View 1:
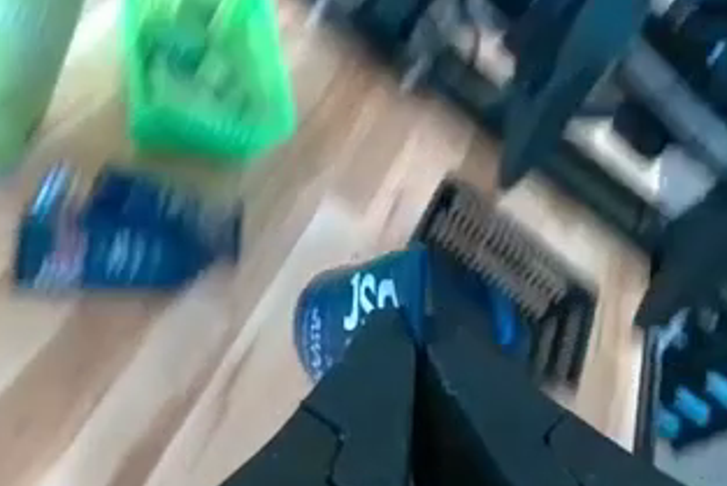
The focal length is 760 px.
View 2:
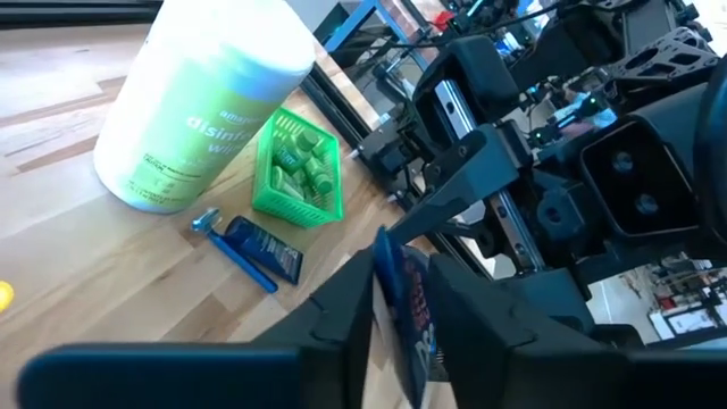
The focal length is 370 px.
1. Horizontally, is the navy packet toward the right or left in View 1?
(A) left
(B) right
A
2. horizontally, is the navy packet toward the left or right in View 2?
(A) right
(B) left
B
